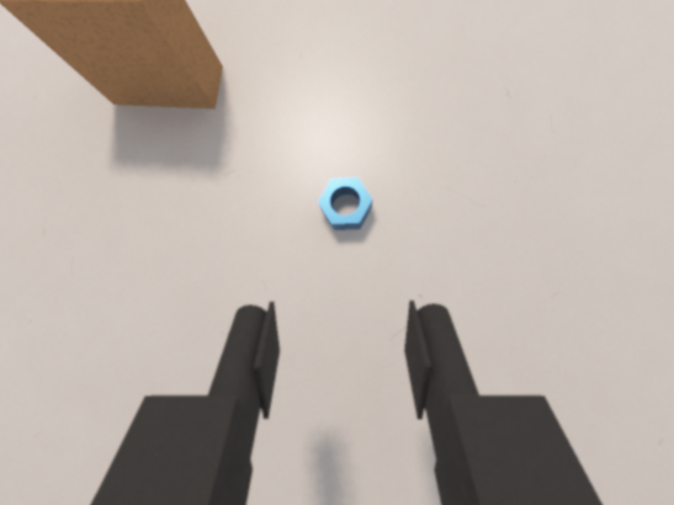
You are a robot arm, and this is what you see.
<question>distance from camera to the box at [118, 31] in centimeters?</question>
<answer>19.0cm</answer>
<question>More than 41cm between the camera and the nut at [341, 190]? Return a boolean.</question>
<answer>false</answer>
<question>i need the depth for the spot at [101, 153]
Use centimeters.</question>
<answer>25.3cm</answer>
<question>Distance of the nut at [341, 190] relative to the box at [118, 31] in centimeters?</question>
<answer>13.2cm</answer>
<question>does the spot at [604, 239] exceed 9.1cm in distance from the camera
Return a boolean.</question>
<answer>true</answer>
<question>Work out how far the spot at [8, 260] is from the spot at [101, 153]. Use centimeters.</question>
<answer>8.7cm</answer>
